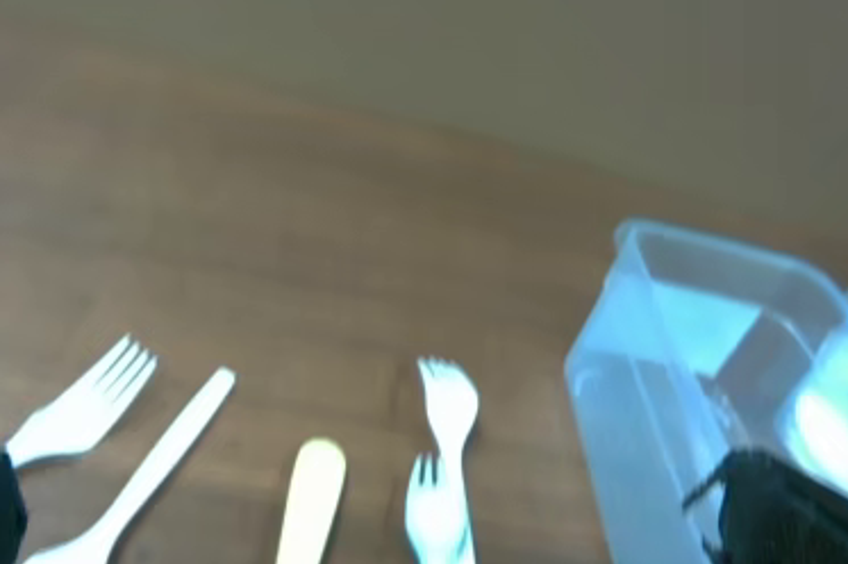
The straight-line distance between the gripper tips and the long white handle located at column 198, row 412 is two hundred sixty-two millimetres.
Relative to the camera, the container located at column 728, row 355 sits at a depth of four hundred forty-three millimetres.
With respect to the gripper tips, the lateral displacement of the container located at column 728, row 355 is two hundred thirteen millimetres right.
